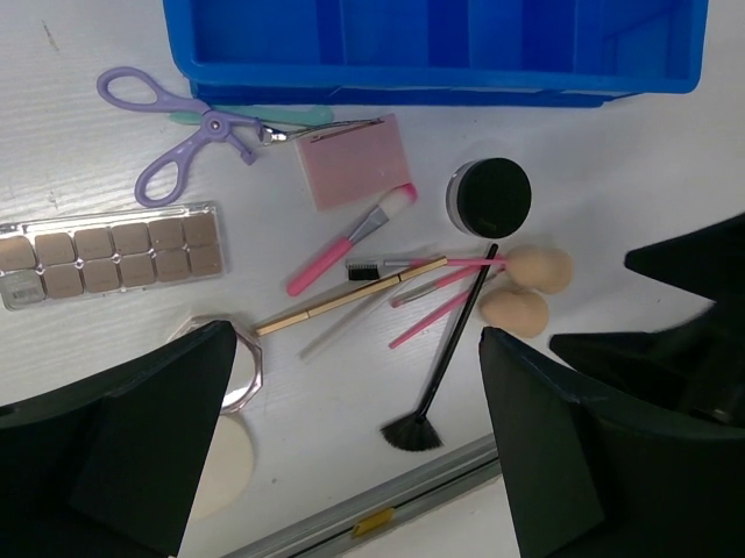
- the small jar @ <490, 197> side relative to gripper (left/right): right
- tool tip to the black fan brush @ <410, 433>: 0.270 metres
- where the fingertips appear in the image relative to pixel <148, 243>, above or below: below
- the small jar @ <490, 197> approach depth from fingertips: 0.191 metres
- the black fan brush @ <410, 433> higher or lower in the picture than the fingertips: lower
